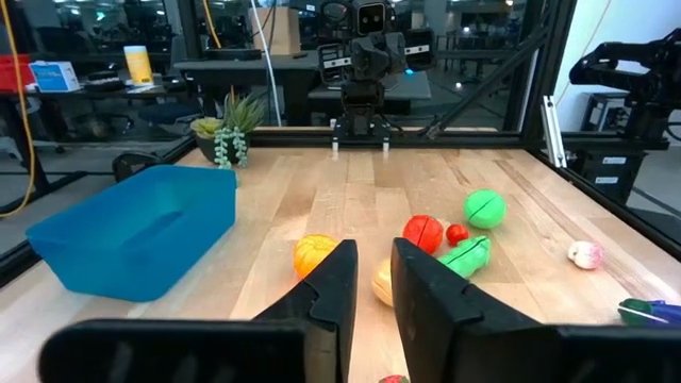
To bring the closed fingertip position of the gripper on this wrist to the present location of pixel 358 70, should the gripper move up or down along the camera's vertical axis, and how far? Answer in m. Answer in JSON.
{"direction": "up", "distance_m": 0.212}

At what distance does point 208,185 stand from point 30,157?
2908mm

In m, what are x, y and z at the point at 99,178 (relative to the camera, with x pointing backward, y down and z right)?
(-2.785, -0.139, -1.993)

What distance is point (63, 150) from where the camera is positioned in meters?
3.441

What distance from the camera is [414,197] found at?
52.4cm

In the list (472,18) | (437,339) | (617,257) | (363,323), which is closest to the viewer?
(437,339)

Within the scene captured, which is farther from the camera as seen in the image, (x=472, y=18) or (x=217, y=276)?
(x=472, y=18)

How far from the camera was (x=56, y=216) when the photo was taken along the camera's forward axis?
0.334 metres

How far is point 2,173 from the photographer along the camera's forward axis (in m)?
2.878

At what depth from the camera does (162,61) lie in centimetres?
268.2

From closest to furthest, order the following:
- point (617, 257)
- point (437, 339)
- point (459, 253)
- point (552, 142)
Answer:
point (437, 339)
point (459, 253)
point (617, 257)
point (552, 142)

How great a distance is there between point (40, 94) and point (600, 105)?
13.148ft

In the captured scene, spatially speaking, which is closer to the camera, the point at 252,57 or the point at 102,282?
the point at 102,282

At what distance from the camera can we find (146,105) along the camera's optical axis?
119.27 inches

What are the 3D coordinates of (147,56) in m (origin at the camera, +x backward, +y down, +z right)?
(-2.037, -0.825, -1.171)

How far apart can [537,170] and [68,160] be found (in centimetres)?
390.3

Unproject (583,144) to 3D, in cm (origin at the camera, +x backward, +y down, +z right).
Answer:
(-70.7, -10.6, 49.7)

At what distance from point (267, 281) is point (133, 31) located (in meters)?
3.631

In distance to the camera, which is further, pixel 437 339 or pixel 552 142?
pixel 552 142

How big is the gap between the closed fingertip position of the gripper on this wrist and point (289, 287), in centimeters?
25.0

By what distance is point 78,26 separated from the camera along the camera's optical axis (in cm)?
299.7

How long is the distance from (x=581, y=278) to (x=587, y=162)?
485mm

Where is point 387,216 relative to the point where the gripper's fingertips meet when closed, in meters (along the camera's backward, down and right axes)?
(-0.359, 0.010, 0.050)

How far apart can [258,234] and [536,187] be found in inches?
17.35

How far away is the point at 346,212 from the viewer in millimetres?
483

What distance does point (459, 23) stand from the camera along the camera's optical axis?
3.348 m

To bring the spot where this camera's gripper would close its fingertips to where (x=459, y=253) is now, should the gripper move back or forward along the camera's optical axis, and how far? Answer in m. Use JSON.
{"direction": "forward", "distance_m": 0.232}
